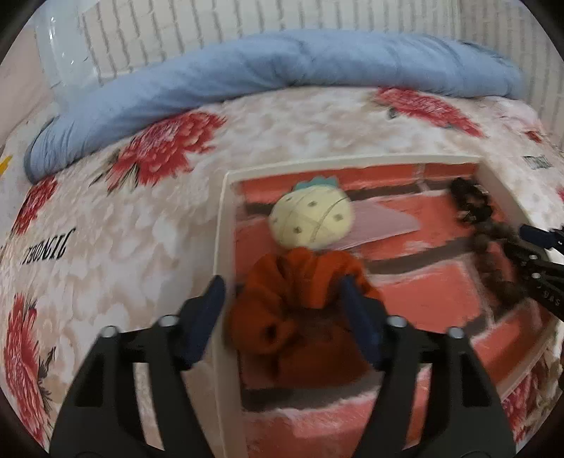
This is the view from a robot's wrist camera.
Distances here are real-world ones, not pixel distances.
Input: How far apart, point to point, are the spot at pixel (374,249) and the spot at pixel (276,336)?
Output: approximately 108 mm
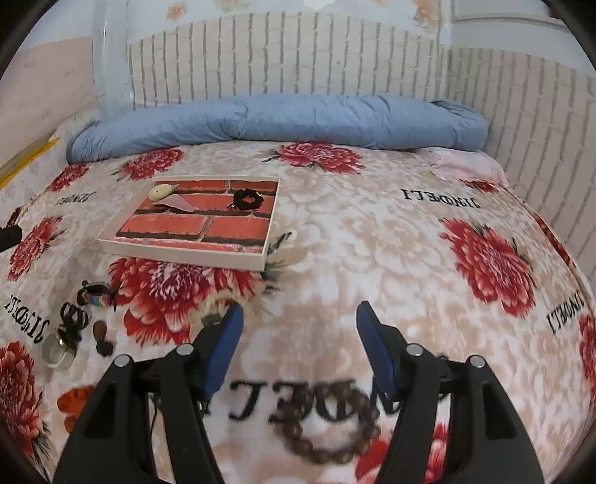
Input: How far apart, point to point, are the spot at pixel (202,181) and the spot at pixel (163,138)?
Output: approximately 460 mm
